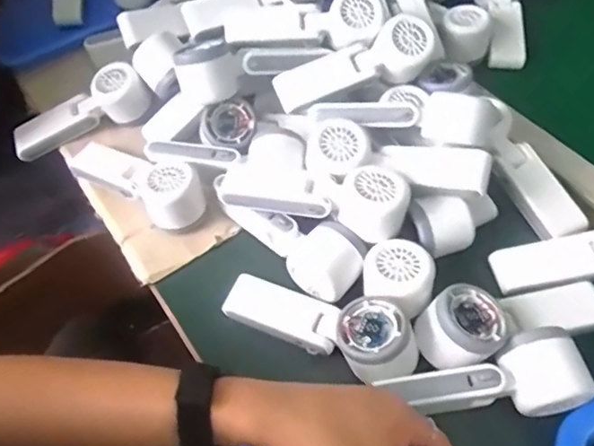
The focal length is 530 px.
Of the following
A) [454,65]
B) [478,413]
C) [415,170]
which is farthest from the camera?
[454,65]

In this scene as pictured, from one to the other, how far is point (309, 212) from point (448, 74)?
245 millimetres

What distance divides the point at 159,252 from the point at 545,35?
63.3 cm

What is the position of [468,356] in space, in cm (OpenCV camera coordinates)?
(13.3, 10.4, 43.2)

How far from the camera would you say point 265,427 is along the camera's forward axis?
325 mm

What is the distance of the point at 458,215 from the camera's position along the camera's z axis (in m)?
0.49

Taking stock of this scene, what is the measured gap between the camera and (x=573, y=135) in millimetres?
874

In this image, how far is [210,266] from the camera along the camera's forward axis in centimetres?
52.9

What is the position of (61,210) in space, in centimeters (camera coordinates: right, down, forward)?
(-39.4, -2.1, 86.6)

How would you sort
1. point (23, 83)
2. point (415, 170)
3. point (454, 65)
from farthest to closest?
1. point (23, 83)
2. point (454, 65)
3. point (415, 170)

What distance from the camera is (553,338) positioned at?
0.42 meters

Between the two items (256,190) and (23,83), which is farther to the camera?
(23,83)

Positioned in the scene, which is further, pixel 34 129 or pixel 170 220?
pixel 34 129

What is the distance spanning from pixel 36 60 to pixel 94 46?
3.38 inches

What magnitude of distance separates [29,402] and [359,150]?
340mm

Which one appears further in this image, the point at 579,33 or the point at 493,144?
the point at 579,33

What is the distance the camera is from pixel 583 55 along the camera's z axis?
2.671 ft

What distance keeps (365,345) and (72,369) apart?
216mm

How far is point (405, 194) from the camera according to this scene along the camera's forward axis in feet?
1.53

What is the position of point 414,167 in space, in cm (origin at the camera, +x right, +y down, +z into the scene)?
(10.9, -5.2, 51.0)

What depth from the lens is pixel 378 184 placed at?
0.47 meters

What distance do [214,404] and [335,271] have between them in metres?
0.18

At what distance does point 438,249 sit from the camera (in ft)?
1.63
